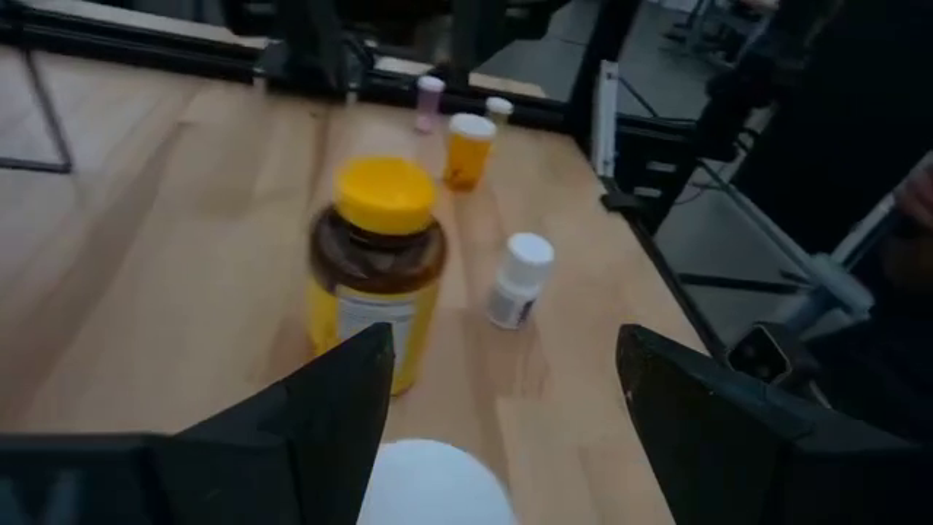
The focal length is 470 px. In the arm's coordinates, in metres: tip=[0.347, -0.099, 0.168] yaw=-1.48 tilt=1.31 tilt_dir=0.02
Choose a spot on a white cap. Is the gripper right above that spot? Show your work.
White cap: pixel (436, 483)
Going straight down, the gripper lands at: (468, 461)
Offset right in the image ≈ -0.009 m
Offset up in the image ≈ -0.007 m
Image right, in the arm's axes = (cos(yaw), sin(yaw)) = (cos(-1.48), sin(-1.48)) = (0.091, -0.996)
Image up, in the arm's axes = (-sin(yaw), cos(yaw)) = (0.996, 0.091)
Move = offset right * image right + offset up * image up = -0.009 * (0.091, -0.996) + (-0.007) * (0.996, 0.091) = (-0.008, 0.008) m
New position = tip + move = (0.347, -0.099) + (-0.008, 0.008) = (0.339, -0.091) m
Length of the move = sqrt((-0.008)^2 + 0.008^2) = 0.011 m
Lined up (within 0.02 m)? 0.011 < 0.02, so yes
